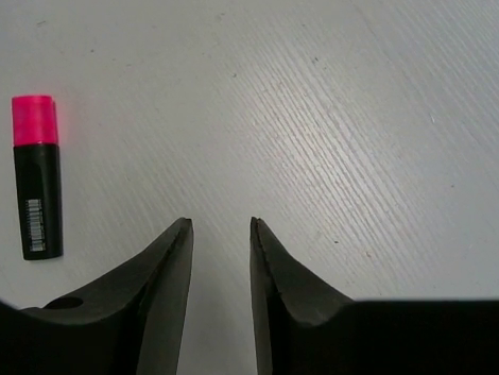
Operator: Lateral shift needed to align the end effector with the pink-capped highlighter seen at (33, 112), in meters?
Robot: Left: 0.125 meters
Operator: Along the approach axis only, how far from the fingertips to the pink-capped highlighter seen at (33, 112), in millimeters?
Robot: Around 118 millimeters
